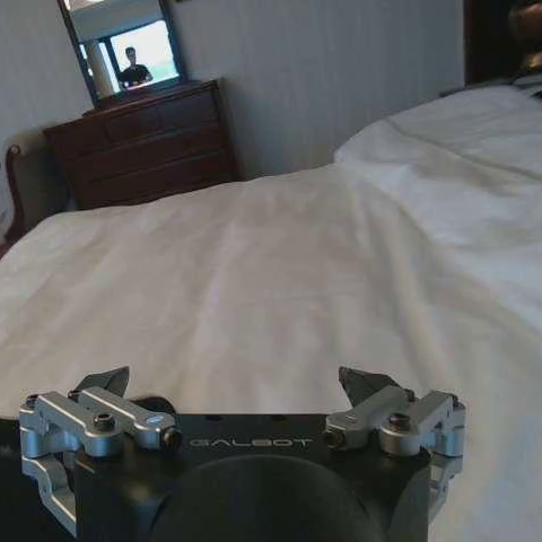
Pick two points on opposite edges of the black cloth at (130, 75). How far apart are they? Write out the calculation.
True size ≈ 21.4 cm
Edges: (119, 80), (148, 70)
Size in pixels = √((148 − 119)² + (80 − 70)²) = 31 px
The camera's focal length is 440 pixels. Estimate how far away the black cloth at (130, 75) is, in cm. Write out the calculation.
Depth = focal length × true size / size in pixels = 440 × 21.4 / 31 = 303.7 cm
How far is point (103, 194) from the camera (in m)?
2.968
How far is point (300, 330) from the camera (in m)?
0.555
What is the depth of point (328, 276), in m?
0.655
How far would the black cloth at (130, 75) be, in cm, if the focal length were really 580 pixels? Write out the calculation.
Depth = focal length × true size / size in pixels = 580 × 21.4 / 31 = 400.4 cm
